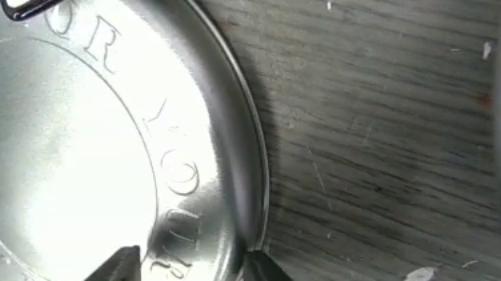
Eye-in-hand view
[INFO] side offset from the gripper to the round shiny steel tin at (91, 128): Left 1.1 inches.
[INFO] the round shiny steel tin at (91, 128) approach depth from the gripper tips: 1.2 inches.
